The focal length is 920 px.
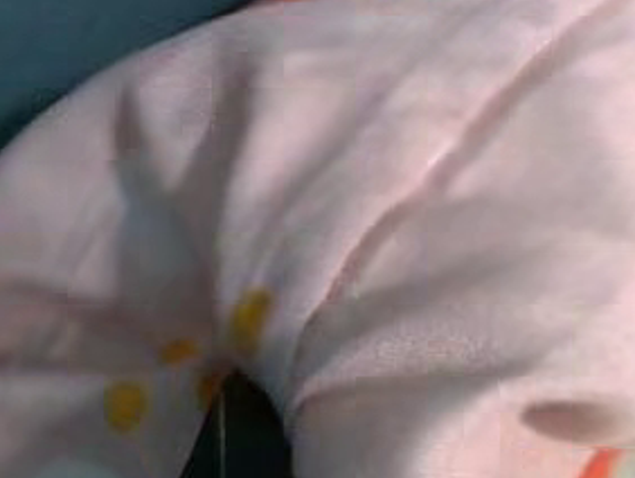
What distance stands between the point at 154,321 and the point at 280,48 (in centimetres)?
3.6

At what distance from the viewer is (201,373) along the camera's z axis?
0.105 m

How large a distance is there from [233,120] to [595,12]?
0.190 ft

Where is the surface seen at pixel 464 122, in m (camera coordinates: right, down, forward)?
(0.017, -0.013, 0.107)

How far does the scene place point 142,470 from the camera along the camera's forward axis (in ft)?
0.337

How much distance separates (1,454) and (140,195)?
3.5 centimetres

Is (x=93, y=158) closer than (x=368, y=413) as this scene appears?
No

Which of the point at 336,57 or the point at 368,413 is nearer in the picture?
the point at 368,413

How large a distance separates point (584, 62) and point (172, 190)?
0.056 meters

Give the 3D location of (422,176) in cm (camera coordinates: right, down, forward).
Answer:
(1.1, -0.7, 10.1)

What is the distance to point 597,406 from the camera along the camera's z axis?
0.308 feet

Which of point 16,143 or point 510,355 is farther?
point 16,143

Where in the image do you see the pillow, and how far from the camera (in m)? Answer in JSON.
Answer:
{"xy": [392, 291], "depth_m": 0.088}

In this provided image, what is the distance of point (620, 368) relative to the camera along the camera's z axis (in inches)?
3.56

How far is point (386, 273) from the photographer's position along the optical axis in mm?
91

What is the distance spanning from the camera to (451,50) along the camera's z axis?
11.6cm

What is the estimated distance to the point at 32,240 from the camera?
112mm

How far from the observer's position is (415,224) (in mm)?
97
